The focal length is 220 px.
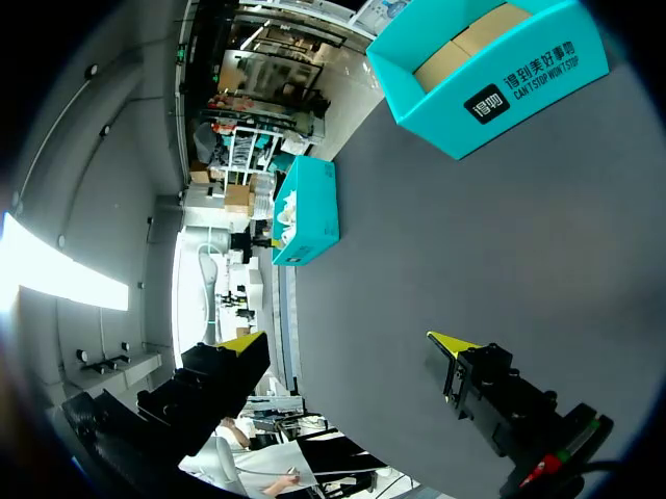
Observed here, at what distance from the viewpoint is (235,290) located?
154.73 inches

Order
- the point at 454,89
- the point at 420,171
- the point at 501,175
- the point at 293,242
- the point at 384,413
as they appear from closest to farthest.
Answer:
the point at 454,89 < the point at 501,175 < the point at 420,171 < the point at 384,413 < the point at 293,242

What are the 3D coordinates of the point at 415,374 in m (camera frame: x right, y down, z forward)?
(0.130, 0.228, 0.360)

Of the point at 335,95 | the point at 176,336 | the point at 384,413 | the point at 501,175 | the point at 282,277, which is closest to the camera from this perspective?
the point at 501,175

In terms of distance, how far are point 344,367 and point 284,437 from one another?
171.4 centimetres

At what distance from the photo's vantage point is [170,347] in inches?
130.94

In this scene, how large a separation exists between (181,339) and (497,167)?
5.503m

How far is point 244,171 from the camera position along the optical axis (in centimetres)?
369.1

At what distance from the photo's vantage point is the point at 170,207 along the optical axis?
3.911 metres

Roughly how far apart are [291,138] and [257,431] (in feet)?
13.570

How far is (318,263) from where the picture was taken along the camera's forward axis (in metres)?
0.792

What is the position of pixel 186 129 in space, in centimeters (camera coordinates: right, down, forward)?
(-326.8, -257.7, 297.4)

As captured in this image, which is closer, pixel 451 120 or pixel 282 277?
pixel 451 120

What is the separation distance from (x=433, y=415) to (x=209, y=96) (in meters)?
5.068

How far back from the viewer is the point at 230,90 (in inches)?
95.96

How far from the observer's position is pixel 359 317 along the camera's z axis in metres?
0.544

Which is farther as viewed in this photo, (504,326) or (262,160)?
(262,160)

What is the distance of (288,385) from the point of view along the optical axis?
4.120ft

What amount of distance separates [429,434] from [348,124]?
9.741 ft

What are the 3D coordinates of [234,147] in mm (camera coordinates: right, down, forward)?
(-1920, -1856, 3027)

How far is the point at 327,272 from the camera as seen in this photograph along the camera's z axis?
72.6cm

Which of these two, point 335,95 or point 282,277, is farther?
point 335,95

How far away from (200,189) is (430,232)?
5.695m
